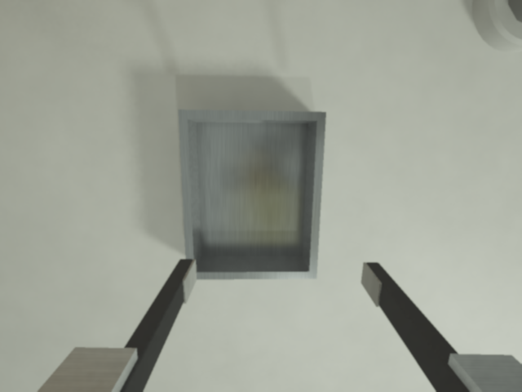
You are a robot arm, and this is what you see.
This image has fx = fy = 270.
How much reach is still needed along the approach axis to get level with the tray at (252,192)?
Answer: 14.2 cm
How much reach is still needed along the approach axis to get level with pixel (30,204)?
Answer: 13.6 cm
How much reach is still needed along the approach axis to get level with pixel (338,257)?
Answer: 14.6 cm
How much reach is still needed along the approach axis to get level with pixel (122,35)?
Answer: 14.7 cm
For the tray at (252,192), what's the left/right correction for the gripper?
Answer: 1.8 cm left
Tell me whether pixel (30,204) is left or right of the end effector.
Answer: left
